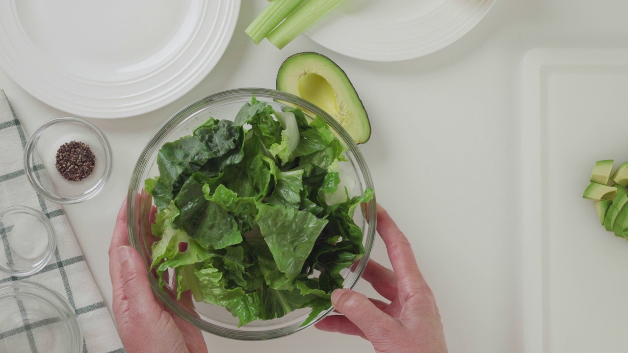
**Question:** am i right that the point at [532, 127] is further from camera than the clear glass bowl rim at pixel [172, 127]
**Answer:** yes

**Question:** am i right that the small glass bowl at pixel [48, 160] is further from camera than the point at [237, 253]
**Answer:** yes

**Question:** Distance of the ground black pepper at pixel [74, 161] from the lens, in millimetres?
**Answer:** ~606 millimetres

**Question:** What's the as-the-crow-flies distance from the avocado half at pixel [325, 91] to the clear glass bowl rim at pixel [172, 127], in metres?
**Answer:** ~0.152 metres

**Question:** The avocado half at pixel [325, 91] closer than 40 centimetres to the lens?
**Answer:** no

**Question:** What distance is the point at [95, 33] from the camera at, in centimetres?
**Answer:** ~60.7 centimetres

